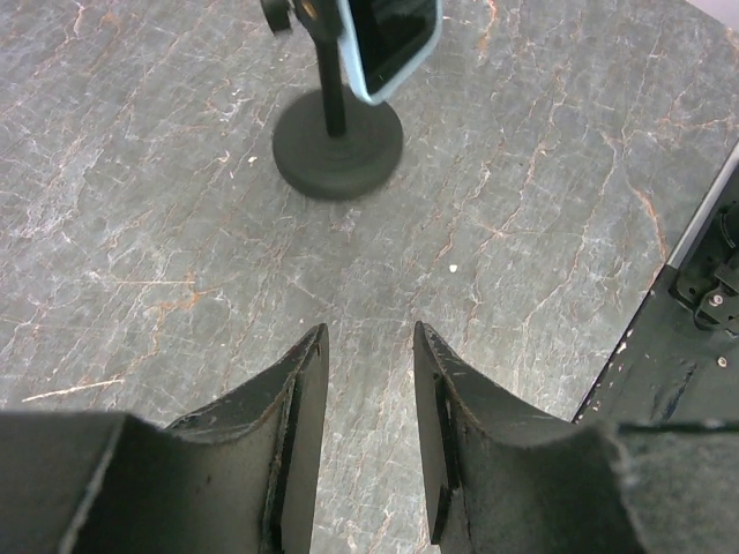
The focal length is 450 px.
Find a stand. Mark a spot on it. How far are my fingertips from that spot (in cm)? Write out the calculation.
Where the fingertips would meet: pixel (371, 335), depth ≈ 14.9 cm
Stand: pixel (337, 144), depth ≈ 37.6 cm
Forward = object depth − fingertip depth = 37.6 − 14.9 = 22.7 cm
Right of the fingertips ≈ -3.0 cm
Down from the fingertips ≈ -13.0 cm
Total distance = √(forward² + right² + down²) = √(22.7² + (-3.0)² + (-13.0)²) = 26.3 cm
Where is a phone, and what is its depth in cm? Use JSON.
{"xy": [388, 35], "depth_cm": 25.1}
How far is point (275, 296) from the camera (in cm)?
36.8
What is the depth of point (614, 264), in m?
0.409
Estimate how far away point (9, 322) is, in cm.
34.0
